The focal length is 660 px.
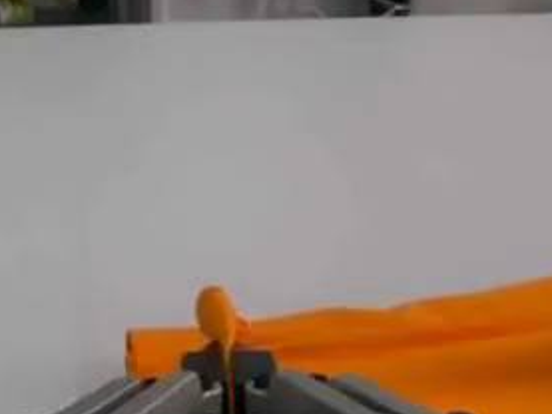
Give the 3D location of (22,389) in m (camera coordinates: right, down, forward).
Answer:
(-0.102, 0.073, 0.253)

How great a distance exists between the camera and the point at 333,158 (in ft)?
1.442

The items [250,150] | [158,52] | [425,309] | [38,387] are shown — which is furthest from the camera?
[158,52]

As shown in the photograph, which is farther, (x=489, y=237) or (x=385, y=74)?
(x=385, y=74)

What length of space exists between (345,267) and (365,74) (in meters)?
0.266

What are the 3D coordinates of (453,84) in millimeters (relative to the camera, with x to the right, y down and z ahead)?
(145, -102, 566)

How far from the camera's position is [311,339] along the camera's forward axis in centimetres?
27.6

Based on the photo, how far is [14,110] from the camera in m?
0.449

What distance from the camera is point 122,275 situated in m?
0.317

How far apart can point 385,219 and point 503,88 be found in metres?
0.245

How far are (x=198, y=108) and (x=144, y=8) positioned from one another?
4.022 ft

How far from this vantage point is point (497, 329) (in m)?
0.292

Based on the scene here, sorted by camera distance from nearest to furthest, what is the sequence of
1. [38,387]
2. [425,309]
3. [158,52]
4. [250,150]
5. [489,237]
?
[38,387] < [425,309] < [489,237] < [250,150] < [158,52]

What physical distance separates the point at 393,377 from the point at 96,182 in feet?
0.689

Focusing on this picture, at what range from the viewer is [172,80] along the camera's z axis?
51.7cm

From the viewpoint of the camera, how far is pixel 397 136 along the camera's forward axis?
474 mm

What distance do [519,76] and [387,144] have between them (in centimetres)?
19.7

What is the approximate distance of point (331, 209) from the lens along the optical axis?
38.8 centimetres

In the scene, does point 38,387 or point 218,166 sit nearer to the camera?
point 38,387

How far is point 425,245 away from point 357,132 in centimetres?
13.1

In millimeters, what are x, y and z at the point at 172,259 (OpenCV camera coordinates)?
(-54, 27, 332)

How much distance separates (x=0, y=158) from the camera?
395mm

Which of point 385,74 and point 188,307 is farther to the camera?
point 385,74
